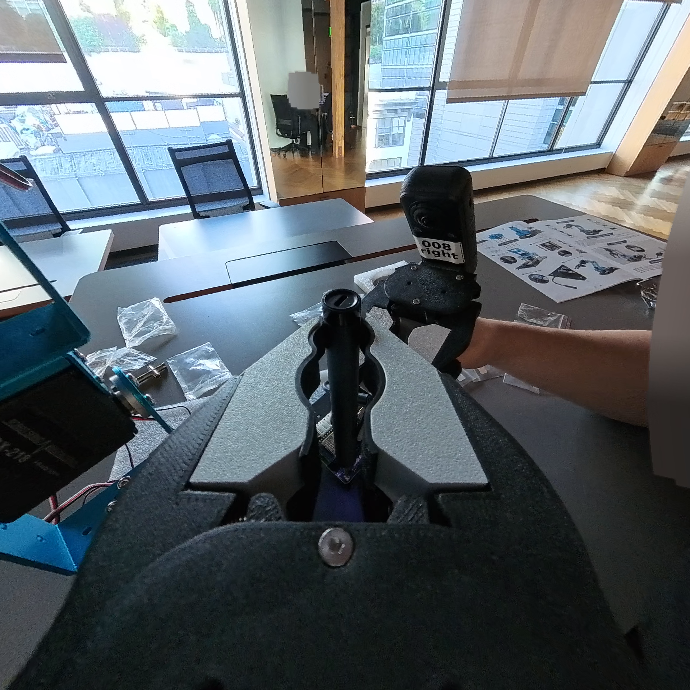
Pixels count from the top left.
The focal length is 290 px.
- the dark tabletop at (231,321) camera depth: 18.5 inches
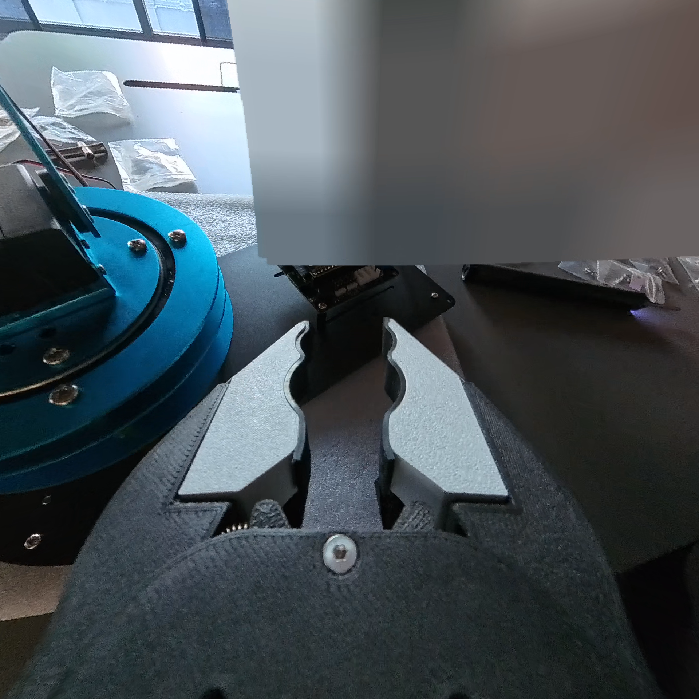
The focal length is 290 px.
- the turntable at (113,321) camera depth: 3.8 inches
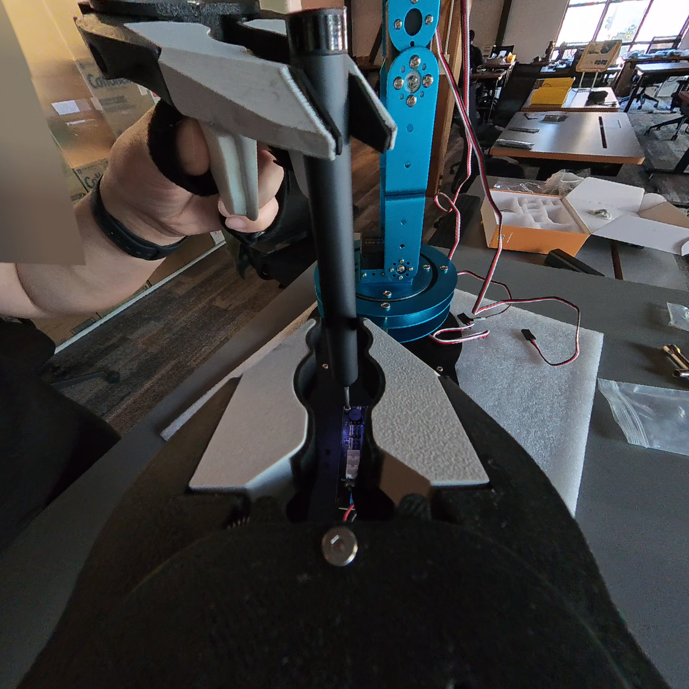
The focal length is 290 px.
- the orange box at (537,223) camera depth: 40.4 inches
